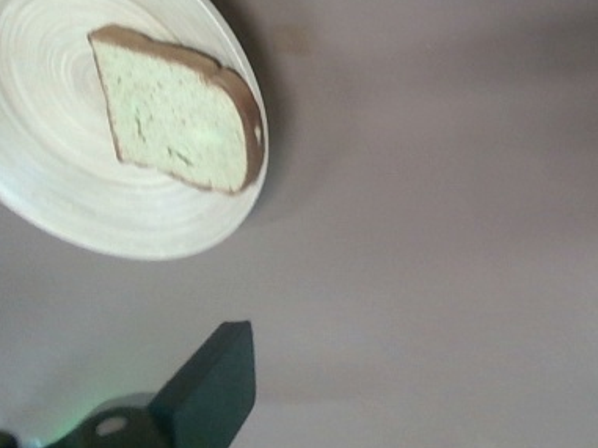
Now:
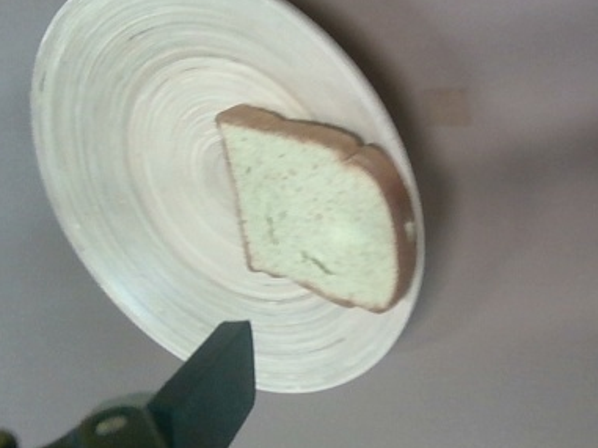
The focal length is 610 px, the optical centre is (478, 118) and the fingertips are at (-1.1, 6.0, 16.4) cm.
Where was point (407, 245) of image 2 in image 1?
[256, 145]
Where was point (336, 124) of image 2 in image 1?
[198, 49]
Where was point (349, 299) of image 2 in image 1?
[207, 185]
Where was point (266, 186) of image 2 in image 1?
[135, 94]
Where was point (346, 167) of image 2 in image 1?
[207, 85]
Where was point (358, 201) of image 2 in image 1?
[217, 112]
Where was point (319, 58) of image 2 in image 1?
out of view
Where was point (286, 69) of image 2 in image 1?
[152, 0]
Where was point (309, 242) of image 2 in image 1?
[174, 141]
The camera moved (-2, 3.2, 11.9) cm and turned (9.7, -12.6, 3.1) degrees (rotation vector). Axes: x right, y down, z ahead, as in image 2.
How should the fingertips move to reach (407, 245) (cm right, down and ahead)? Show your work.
Same point in image 1: (256, 145)
Lens distortion: small, but the point shifts too little to triangulate reliably
Depth by eye ≈ 33.1 cm
Right of the camera = (x - centre x) · depth / focal length = (407 - 478) · 33.1 / 610 = -3.9 cm
Down from the camera = (y - centre y) · depth / focal length = (245 - 118) · 33.1 / 610 = 6.9 cm
From the fingertips = (right, down, depth) - fingertips = (-3.9, 6.9, 33.1) - (-1.1, 6.0, 16.4) = (-2.8, 0.9, 16.7) cm
If I closed now, would that point be between the fingertips? no
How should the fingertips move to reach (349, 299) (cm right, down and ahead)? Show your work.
Same point in image 1: (207, 185)
Lens distortion: small
Corrected for the turn = (207, 185) rotated by (-9.7, 12.6, -3.1) degrees = (356, 295)
Parallax in x = 356 - 349 = 7 px, too small to triangulate
Depth by eye ≈ 36.5 cm
Right of the camera = (x - centre x) · depth / focal length = (349 - 478) · 36.5 / 610 = -7.7 cm
Down from the camera = (y - centre y) · depth / focal length = (299 - 118) · 36.5 / 610 = 10.8 cm
From the fingertips = (right, down, depth) - fingertips = (-7.7, 10.8, 36.5) - (-1.1, 6.0, 16.4) = (-6.6, 4.8, 20.1) cm
If I closed now, would that point be between the fingertips? no
